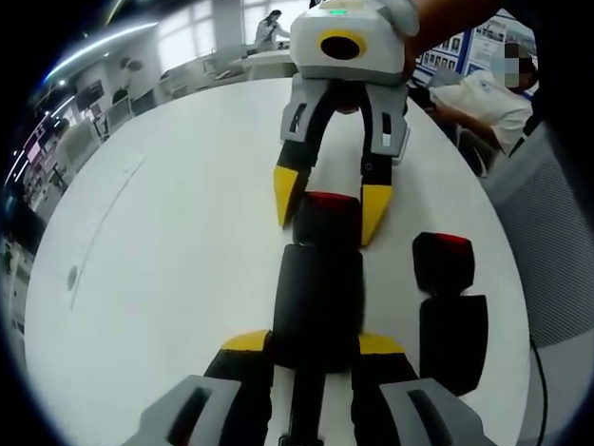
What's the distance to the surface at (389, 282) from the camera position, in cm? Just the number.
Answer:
13.7
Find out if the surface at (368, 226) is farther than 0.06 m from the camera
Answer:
Yep
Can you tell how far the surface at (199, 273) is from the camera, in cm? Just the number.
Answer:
15.0
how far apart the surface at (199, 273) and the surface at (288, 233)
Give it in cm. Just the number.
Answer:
8.4
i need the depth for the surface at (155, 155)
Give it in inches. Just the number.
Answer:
11.2
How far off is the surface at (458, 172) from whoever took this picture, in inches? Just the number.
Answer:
8.7
